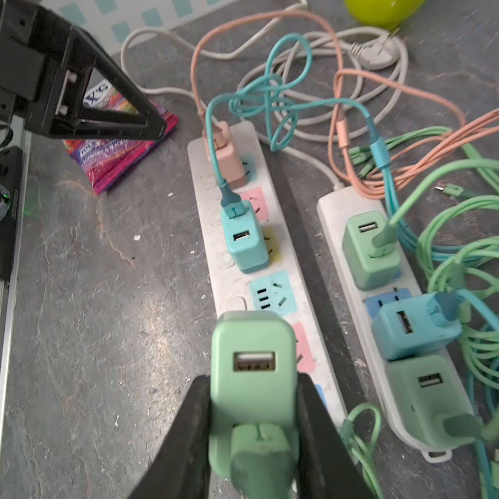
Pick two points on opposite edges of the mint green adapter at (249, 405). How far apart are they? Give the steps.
Physical span ≈ 2.4 cm
Edges: (211, 405), (295, 405)
Span in the image = 295 − 211 = 84 px
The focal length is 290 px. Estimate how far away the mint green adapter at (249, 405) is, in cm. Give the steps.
Distance from the camera = focal length × physical span / span in the image = 290 × 2.4 / 84 = 8.3 cm
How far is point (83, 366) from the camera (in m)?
0.278
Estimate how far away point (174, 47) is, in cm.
44.9
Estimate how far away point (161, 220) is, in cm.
32.8
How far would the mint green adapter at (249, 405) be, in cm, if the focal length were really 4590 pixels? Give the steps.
Distance from the camera = focal length × physical span / span in the image = 4590 × 2.4 / 84 = 131.1 cm
